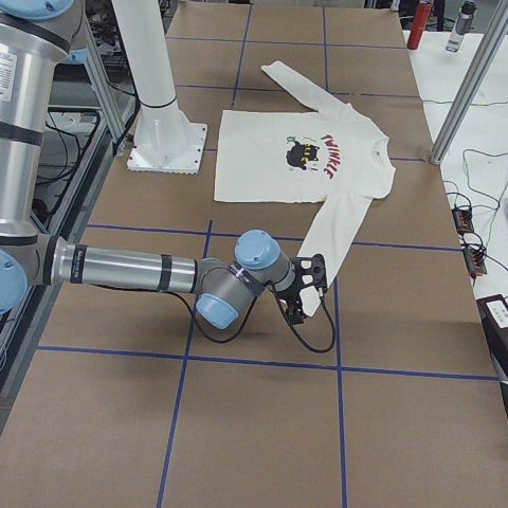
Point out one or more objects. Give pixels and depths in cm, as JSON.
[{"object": "red water bottle", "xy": [421, 17], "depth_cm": 196.9}, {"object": "small orange circuit board", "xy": [461, 216], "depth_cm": 138.1}, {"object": "clear grey water bottle", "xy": [464, 20], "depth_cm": 197.5}]
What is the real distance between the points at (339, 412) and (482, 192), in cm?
105.9
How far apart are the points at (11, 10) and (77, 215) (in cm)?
204.0
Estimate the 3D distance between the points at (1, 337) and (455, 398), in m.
1.872
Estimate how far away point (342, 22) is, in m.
2.062
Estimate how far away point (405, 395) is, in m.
0.968
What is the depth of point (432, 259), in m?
1.197
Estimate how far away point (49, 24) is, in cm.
52.9
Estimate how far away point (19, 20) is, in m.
0.509
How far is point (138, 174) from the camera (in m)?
1.405
